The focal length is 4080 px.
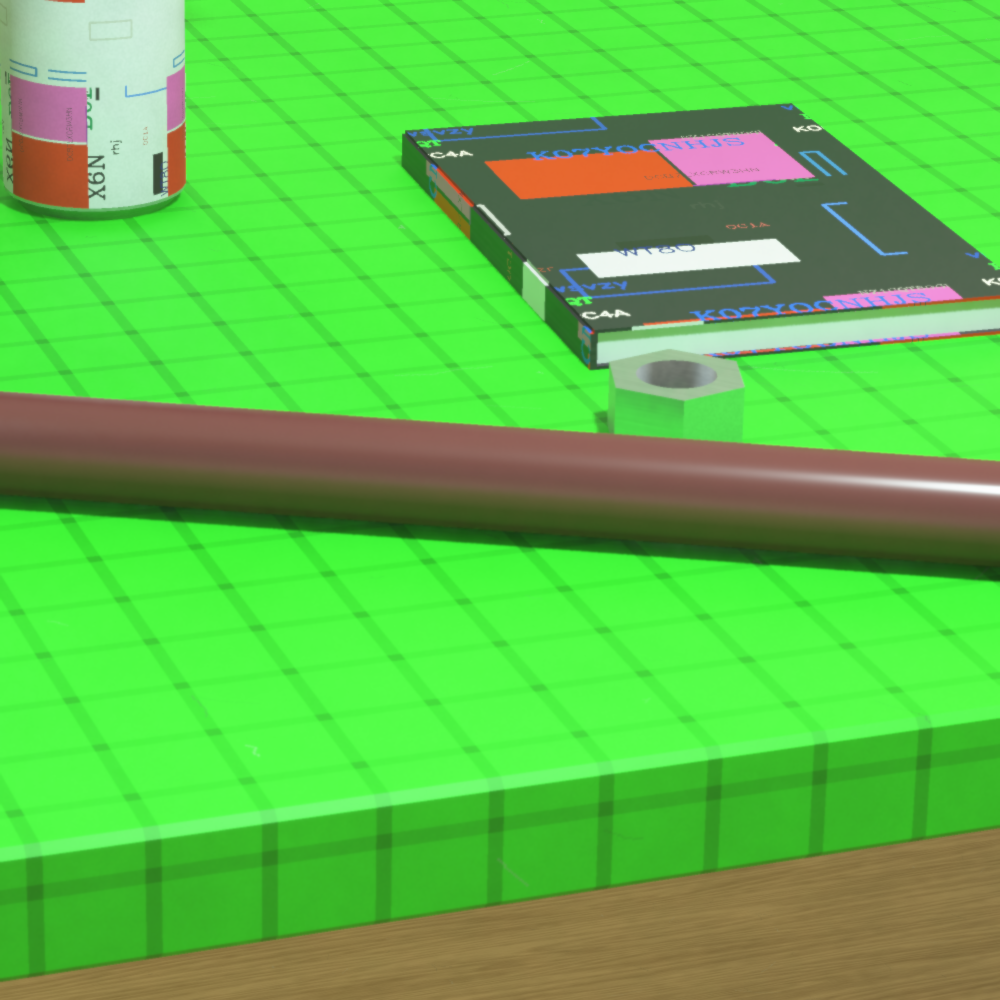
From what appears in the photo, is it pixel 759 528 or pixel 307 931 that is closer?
pixel 307 931

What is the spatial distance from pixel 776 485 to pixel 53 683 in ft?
0.577

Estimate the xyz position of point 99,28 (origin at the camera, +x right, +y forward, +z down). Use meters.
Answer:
(-0.113, 1.148, -0.133)

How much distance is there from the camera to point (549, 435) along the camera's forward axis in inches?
37.48

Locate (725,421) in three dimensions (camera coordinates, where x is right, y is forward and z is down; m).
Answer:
(0.056, 1.009, -0.019)

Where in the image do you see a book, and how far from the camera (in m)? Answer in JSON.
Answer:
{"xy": [704, 234], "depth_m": 1.137}

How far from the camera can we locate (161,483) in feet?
3.146

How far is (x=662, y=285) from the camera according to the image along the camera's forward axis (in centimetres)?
109.6

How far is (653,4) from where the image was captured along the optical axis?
1.403 m

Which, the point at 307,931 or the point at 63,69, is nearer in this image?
the point at 307,931

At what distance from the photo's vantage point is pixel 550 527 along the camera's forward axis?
0.952m

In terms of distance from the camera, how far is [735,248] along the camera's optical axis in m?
1.126

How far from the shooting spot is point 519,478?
0.946m

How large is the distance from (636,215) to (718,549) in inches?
8.51

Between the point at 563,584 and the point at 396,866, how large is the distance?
0.117 m

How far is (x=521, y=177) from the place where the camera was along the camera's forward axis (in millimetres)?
1182

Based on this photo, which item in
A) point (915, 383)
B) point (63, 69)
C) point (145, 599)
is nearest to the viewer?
point (145, 599)
